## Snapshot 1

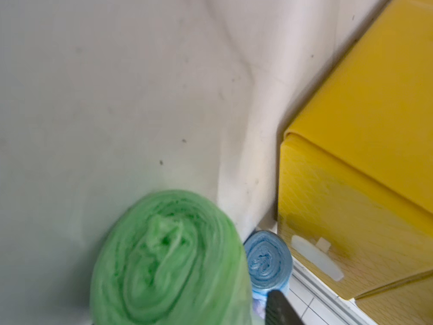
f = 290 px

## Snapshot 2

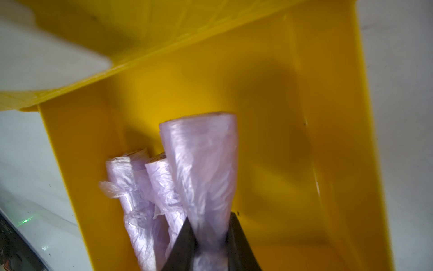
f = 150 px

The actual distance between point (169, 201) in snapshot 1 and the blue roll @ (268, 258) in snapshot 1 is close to 14.0 cm.
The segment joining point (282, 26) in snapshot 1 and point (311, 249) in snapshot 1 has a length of 14.8 cm.
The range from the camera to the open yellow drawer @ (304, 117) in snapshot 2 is 11.5 cm.
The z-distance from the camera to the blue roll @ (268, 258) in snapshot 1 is 20.1 cm.
